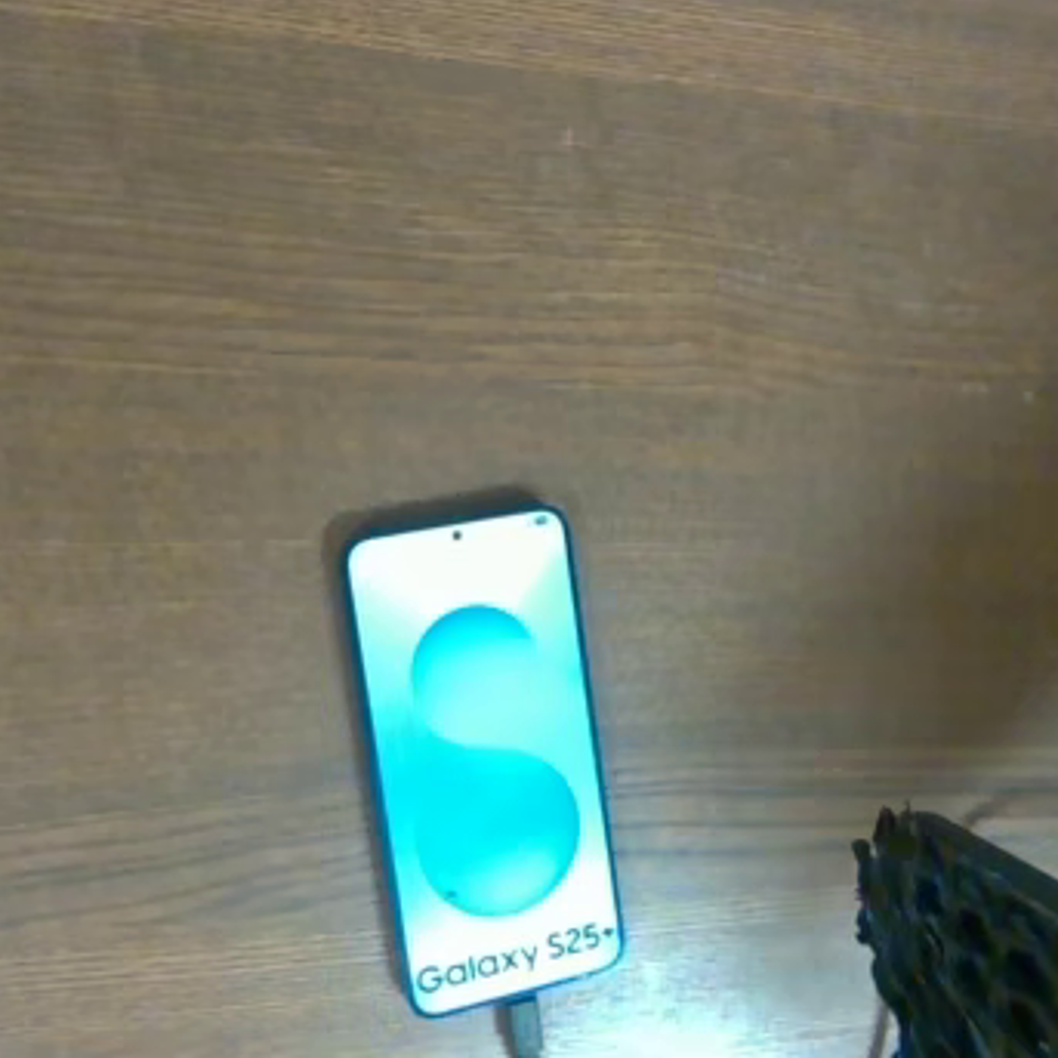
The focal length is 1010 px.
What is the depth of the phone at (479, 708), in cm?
33.4
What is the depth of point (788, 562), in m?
0.360
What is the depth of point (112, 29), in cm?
30.1
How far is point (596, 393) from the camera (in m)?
0.341
